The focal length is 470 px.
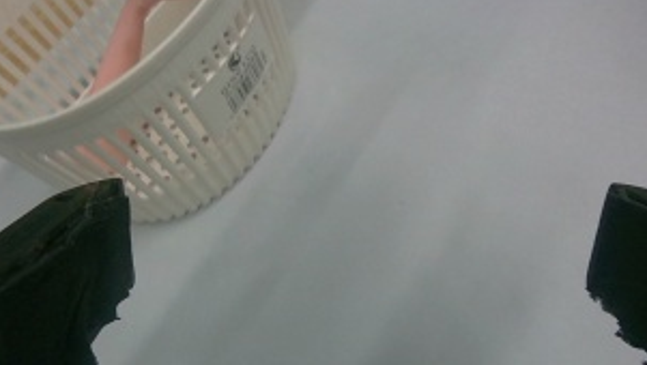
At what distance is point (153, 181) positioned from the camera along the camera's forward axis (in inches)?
8.16

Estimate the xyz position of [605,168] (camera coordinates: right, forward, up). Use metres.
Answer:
(0.129, 0.214, 0.006)

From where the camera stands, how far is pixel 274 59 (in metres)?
0.23

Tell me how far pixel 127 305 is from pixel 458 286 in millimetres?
158

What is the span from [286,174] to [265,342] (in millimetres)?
85

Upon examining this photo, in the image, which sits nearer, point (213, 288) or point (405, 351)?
point (405, 351)

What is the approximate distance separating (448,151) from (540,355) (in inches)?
3.94

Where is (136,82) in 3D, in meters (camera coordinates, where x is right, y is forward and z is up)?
(-0.064, 0.157, 0.034)

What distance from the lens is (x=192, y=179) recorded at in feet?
0.71

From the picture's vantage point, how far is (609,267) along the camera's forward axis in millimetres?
76

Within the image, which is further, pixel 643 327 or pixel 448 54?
pixel 448 54

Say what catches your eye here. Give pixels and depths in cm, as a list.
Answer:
- basket (127,97): 15.9 cm

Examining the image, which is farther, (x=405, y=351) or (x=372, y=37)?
(x=372, y=37)

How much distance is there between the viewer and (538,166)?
0.22 m

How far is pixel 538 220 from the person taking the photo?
0.21m

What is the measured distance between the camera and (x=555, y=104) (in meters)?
0.23

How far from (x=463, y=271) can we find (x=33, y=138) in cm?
17.8

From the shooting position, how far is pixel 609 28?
0.25 m
